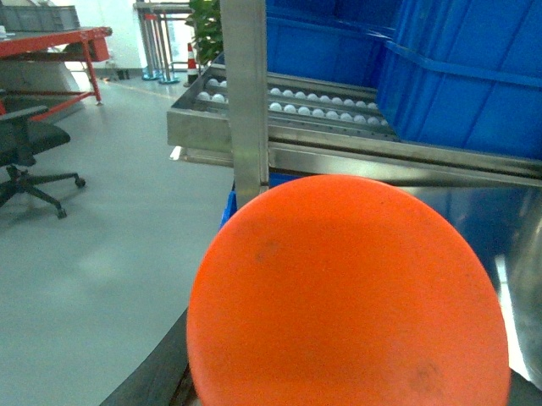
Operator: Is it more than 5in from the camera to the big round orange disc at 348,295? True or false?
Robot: False.
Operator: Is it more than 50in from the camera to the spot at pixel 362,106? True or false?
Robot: False.
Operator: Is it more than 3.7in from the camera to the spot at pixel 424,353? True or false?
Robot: False.
